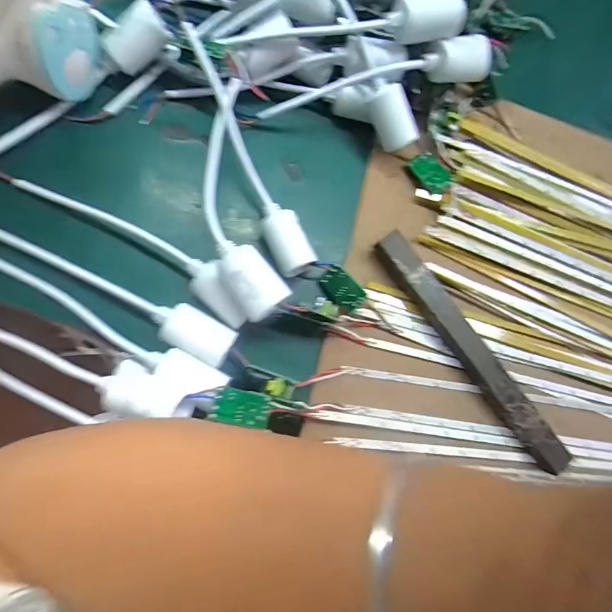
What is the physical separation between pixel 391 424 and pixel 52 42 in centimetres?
33.8

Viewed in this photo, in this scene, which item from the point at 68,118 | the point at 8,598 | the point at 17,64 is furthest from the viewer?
the point at 68,118

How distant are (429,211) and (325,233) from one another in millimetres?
88

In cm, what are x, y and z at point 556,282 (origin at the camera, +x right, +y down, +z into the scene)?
(20.8, -2.0, 32.9)

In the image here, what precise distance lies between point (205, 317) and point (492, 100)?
0.995 ft

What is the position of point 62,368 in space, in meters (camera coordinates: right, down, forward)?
(-0.150, 0.038, 0.243)

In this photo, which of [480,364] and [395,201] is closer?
[480,364]

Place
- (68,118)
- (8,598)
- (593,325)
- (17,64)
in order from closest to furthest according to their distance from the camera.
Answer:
1. (8,598)
2. (17,64)
3. (68,118)
4. (593,325)

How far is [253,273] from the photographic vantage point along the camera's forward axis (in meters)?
0.248

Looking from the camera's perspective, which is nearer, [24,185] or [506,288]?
[24,185]

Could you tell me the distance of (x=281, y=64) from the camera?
0.986ft

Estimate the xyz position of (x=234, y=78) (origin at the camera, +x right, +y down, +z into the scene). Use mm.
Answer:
(-51, -164, 285)

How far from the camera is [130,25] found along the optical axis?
0.275 metres

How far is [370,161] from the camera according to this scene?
0.333m

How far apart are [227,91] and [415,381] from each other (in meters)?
0.253

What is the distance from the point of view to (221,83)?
0.917ft

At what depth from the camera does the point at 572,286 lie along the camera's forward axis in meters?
0.324

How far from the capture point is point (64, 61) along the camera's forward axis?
260 mm

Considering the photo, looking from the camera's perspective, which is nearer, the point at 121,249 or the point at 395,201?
the point at 121,249

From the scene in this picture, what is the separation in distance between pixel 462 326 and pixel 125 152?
292 millimetres

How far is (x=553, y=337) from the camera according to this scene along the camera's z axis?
31.6 centimetres

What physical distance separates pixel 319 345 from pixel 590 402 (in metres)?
0.216

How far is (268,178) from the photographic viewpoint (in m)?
0.317
